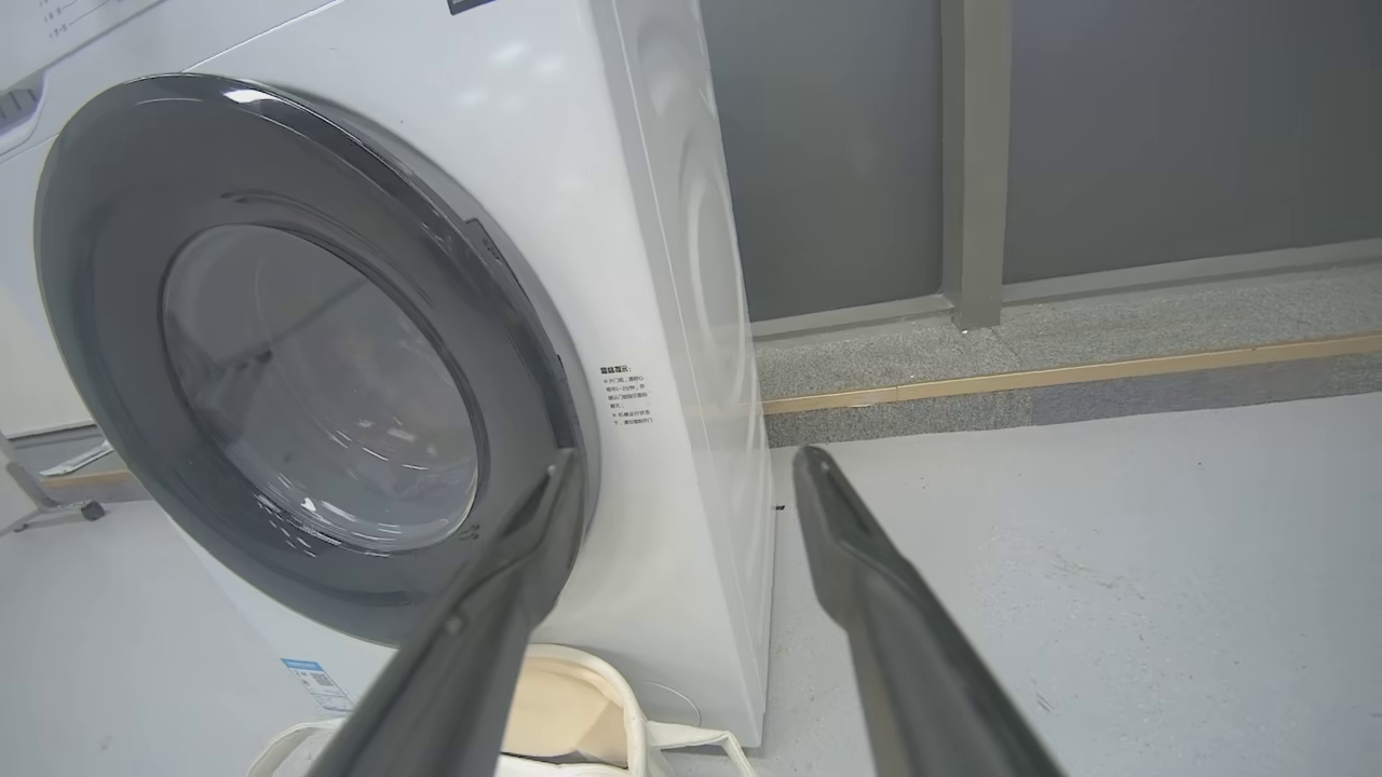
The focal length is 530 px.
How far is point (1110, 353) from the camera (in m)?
1.027
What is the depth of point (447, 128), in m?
0.331
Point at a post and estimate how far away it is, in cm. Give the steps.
Position in the image: (971, 163)
Opposite edges: (942, 166), (1007, 166)
Apparent size = 1007 - 942 = 65 px
Actual size: about 13.1 cm
Distance = focal length * actual size / apparent size = 530 * 13.1 / 65 = 106.8 cm
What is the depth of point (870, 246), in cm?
130.4
